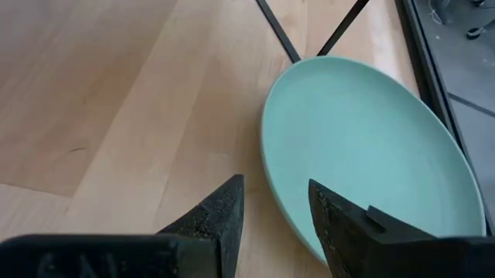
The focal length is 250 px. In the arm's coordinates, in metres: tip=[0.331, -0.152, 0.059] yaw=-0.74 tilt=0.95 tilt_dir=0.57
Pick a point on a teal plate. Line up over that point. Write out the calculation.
Teal plate: at (363, 147)
Spot straight below the gripper: (231, 217)
Gap right in the picture ≈ 0.113 m
Gap up in the picture ≈ 0.066 m
Picture right, in the arm's axes = (cos(yaw), sin(yaw)) = (cos(-0.74), sin(-0.74)) = (0.738, -0.674)
Picture up, in the arm's axes = (-sin(yaw), cos(yaw)) = (0.674, 0.738)
Move = gap right * picture right + gap up * picture up = 0.113 * (0.738, -0.674) + 0.066 * (0.674, 0.738) = (0.128, -0.027) m
Goal = tip + move = (0.331, -0.152) + (0.128, -0.027) = (0.459, -0.179) m
Distance to move = sqrt(0.128^2 + (-0.027)^2) = 0.131 m
Already lined up (within 0.02 m)? 0.131 >= 0.02, so no
